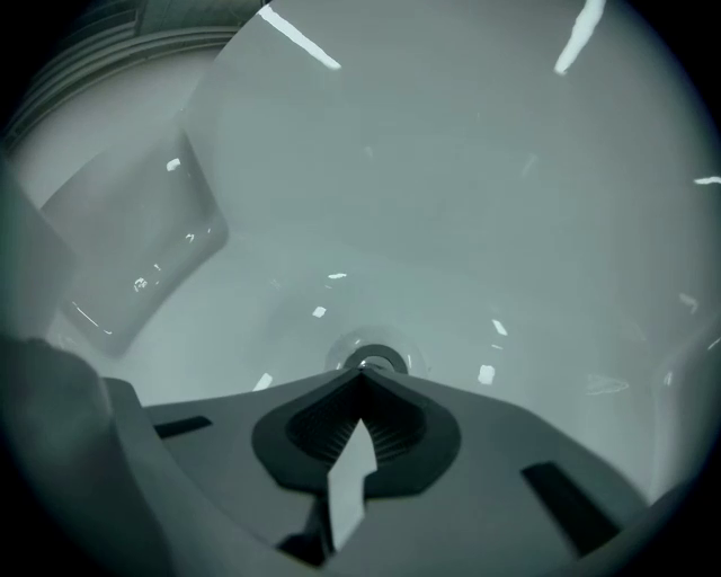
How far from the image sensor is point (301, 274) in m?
0.323

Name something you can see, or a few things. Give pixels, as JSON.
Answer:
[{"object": "stopper", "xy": [370, 362]}]

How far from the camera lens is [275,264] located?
32.5 cm

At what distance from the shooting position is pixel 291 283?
32.1 cm
